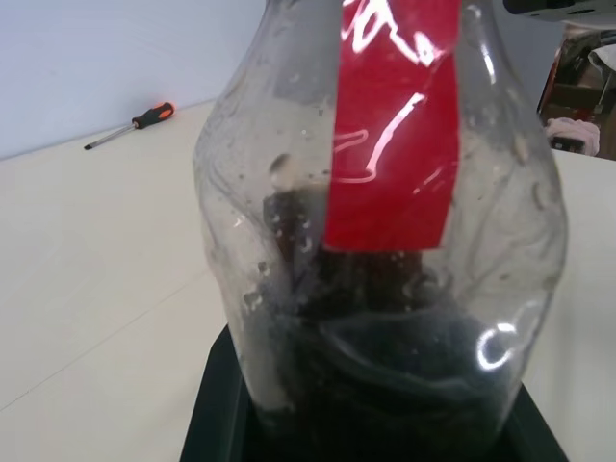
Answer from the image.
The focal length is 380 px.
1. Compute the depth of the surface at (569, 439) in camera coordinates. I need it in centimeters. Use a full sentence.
The depth of the surface at (569, 439) is 21.9 cm.
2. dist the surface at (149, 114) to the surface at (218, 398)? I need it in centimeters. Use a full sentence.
The estimated distance from the surface at (218, 398) to the surface at (149, 114) is 68.6 cm.
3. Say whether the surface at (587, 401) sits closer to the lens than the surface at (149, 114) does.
yes
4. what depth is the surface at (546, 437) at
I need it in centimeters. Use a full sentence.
The surface at (546, 437) is at a depth of 6.3 cm.
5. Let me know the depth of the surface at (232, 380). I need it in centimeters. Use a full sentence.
From the lens, the surface at (232, 380) is about 6.5 cm away.
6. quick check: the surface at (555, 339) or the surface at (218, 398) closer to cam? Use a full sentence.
Of the two, the surface at (555, 339) and the surface at (218, 398), the one nearest the camera is the surface at (218, 398).
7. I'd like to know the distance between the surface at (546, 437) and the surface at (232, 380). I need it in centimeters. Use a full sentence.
Between the surface at (546, 437) and the surface at (232, 380), the distance is 5.4 cm.
